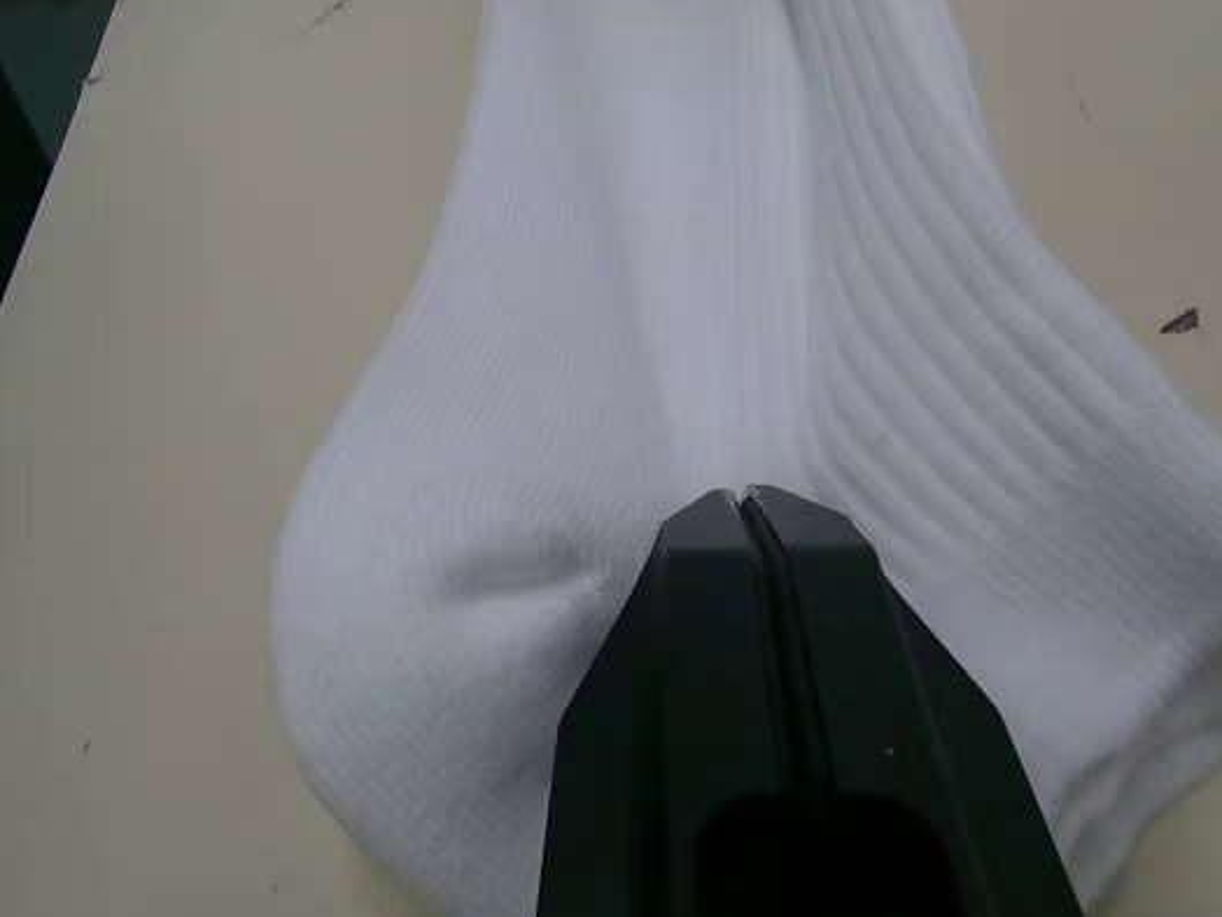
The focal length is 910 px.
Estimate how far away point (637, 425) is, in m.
0.102
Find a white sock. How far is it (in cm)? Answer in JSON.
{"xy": [733, 257], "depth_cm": 11.9}
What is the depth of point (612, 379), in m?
0.106
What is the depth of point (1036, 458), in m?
0.089
